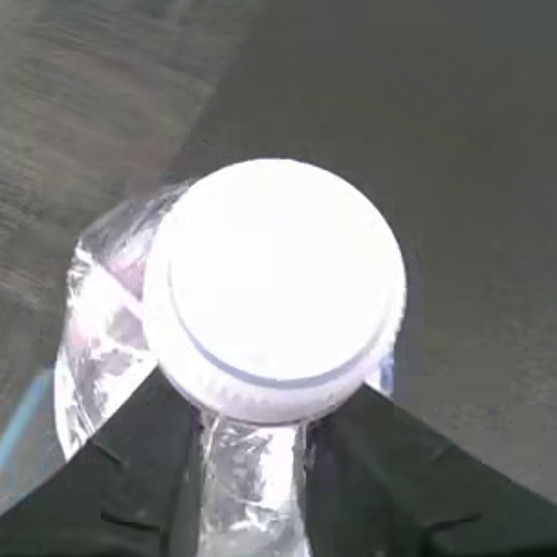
Input: Determine the physical width of the white cap.
Output: 3 cm.
Input: distance from camera to the white cap?
Output: 8 cm.
